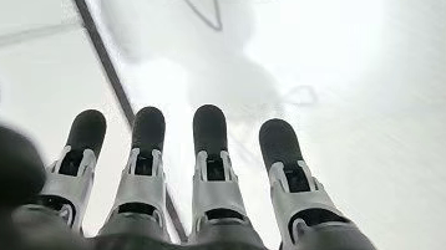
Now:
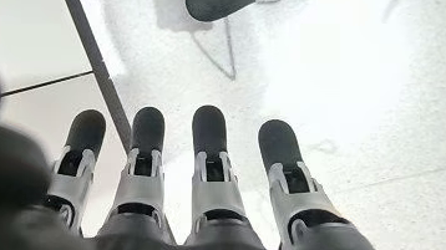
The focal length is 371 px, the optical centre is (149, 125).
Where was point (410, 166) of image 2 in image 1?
[386, 112]
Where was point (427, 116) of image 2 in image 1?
[404, 63]
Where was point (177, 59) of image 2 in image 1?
[165, 14]
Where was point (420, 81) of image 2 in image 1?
[398, 30]
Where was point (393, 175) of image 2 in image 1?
[370, 122]
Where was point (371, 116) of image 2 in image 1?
[351, 65]
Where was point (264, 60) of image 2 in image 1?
[250, 13]
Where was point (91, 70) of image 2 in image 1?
[81, 27]
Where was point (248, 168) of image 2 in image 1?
[235, 120]
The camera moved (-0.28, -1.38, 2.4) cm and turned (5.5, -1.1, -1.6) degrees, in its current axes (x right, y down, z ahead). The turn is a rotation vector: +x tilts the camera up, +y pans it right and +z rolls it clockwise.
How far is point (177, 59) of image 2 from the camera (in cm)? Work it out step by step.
In image 1: (165, 14)
Lens distortion: small
Without the rotation = (165, 14) rotated by (-5.5, 1.1, 1.6) degrees = (174, 52)
Disparity in y = 52 - 59 = -7 px, too small to triangulate
Depth ≈ 57.3 cm
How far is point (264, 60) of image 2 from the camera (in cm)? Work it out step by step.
In image 1: (250, 13)
Lens distortion: small
Without the rotation = (250, 13) rotated by (-5.5, 1.1, 1.6) degrees = (258, 53)
Disparity in y = 53 - 60 = -7 px, too small to triangulate
Depth ≈ 54.0 cm
